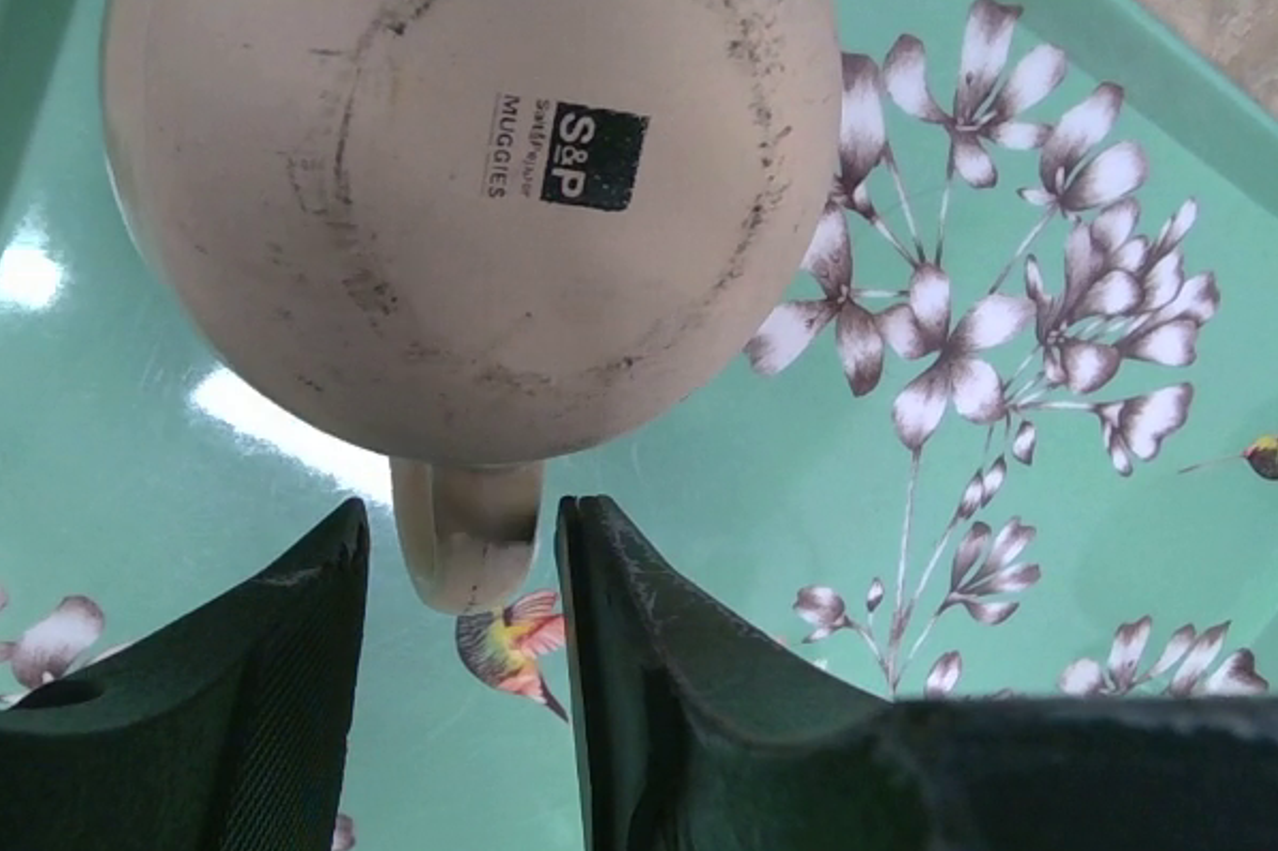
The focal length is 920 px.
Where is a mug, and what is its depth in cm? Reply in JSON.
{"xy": [464, 140], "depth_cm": 9.2}
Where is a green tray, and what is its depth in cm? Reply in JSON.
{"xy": [101, 458], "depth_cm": 18.7}
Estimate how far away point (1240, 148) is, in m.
0.23
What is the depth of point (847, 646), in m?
0.27
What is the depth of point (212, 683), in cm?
7.6
